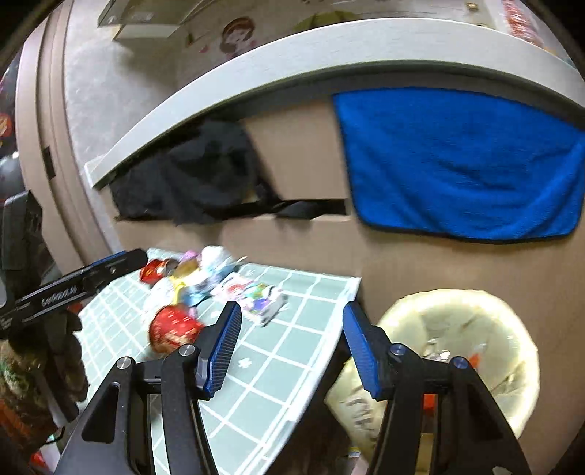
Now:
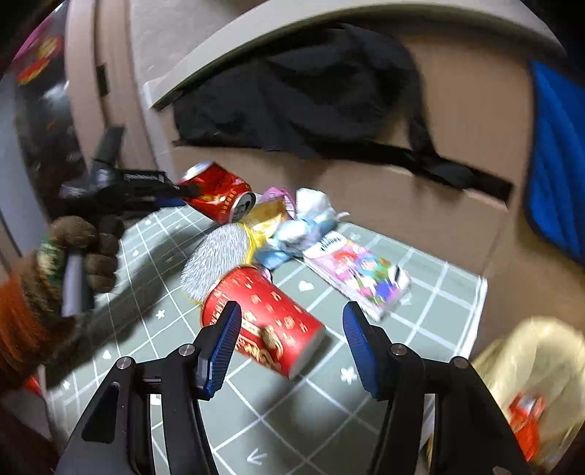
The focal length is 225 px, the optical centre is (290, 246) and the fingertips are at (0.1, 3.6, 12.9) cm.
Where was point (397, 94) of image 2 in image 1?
[245, 166]
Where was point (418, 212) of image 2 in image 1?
[288, 243]
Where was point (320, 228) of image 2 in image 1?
[221, 272]
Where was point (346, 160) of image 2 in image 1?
[231, 219]
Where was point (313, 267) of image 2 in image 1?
[218, 300]
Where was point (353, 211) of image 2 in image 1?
[249, 254]
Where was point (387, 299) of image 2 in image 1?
[260, 310]
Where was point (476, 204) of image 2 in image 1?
[324, 225]
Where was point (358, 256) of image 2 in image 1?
[244, 286]
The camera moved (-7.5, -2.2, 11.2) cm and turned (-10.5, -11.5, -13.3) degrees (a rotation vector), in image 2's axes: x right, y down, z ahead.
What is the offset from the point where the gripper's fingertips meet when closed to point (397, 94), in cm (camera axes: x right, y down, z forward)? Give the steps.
Match in image 1: (245, 166)
Lens distortion: too large to triangulate
Estimated depth ≈ 16.3 cm
Right of the camera ≈ 10.4 cm
Down from the camera ≈ -14.9 cm
From the fingertips = (right, down, depth) − fingertips = (10.4, -14.9, 16.3) − (0.1, 3.6, 12.9) = (10.3, -18.5, 3.4) cm
Between the fingers? no
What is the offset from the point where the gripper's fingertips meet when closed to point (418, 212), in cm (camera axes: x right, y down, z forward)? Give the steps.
Match in image 1: (288, 243)
Lens distortion: too large to triangulate
Estimated depth ≈ 22.8 cm
Right of the camera ≈ 14.8 cm
Down from the camera ≈ -4.0 cm
From the fingertips = (right, down, depth) − fingertips = (14.8, -4.0, 22.8) − (0.1, 3.6, 12.9) = (14.7, -7.6, 9.9) cm
Between the fingers? no
